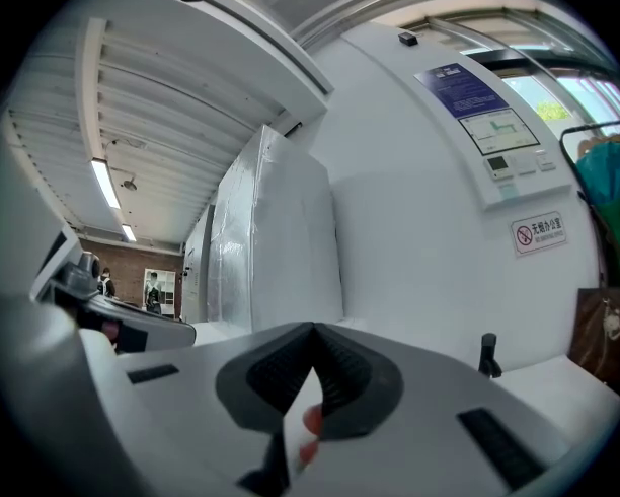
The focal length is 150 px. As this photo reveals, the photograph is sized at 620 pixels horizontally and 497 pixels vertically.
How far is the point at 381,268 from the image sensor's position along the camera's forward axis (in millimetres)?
528

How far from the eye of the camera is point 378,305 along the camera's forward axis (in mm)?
506

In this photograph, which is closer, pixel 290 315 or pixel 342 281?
pixel 290 315

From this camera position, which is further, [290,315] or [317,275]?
[317,275]

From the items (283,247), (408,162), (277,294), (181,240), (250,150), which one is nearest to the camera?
(277,294)

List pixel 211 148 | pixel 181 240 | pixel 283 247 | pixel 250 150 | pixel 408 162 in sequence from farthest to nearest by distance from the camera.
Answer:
pixel 181 240 → pixel 211 148 → pixel 408 162 → pixel 250 150 → pixel 283 247

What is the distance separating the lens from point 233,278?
36.6cm

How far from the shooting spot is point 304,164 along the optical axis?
0.544 m

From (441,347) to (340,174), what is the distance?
832mm

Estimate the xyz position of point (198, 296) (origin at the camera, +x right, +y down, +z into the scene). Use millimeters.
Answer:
(-494, 213, 574)

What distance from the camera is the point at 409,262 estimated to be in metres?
0.468

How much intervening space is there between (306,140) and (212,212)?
82.5cm

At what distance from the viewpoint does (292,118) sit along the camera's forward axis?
103.3 cm

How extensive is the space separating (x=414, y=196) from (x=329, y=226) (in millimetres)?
346

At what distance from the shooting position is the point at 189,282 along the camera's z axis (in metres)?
0.771

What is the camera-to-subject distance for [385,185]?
1.868 feet

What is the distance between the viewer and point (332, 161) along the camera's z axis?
0.783 m

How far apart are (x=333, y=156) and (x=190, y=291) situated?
111.1cm

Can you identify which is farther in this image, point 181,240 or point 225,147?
point 181,240

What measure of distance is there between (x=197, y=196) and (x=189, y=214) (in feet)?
2.692

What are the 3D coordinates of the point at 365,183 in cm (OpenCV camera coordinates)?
(24.7, -29.3, 63.2)

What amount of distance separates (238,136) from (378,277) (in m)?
1.807

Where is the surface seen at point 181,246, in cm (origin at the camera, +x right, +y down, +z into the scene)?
(-436.1, -4.6, 433.7)
